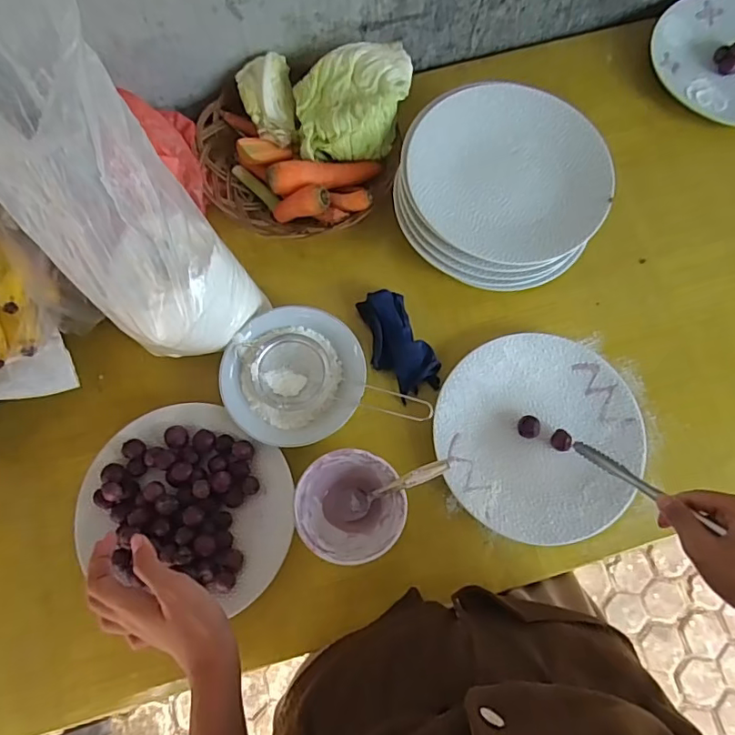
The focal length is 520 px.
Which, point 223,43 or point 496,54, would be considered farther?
point 496,54

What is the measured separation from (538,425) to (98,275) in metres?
0.41

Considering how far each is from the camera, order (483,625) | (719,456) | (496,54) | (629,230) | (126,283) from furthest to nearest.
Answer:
1. (496,54)
2. (629,230)
3. (719,456)
4. (126,283)
5. (483,625)

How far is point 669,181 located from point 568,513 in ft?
1.33

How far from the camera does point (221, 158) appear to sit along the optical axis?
600mm

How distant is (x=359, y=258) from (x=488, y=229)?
0.495ft

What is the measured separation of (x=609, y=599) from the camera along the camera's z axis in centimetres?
123.3

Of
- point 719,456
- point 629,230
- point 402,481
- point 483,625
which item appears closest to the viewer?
point 483,625

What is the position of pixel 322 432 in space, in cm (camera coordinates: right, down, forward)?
(-4.4, 6.4, 51.3)

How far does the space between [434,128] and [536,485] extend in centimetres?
37.2

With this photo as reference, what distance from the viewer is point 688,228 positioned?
0.60 meters

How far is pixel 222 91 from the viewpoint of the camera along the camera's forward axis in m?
0.59

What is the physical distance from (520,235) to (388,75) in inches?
8.66

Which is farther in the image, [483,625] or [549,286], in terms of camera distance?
[549,286]

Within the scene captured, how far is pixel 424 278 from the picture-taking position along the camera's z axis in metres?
0.59

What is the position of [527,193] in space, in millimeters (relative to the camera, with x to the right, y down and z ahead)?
(161, -176, 528)

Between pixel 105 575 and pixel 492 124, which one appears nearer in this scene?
pixel 105 575

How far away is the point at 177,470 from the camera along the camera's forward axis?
1.606ft

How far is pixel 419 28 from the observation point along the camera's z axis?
0.62 meters

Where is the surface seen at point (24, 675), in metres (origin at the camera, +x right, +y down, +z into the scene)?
(-0.311, 0.278, 0.473)

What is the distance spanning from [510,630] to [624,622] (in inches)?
41.88

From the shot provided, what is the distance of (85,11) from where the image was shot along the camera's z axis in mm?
491

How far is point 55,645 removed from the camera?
0.47m
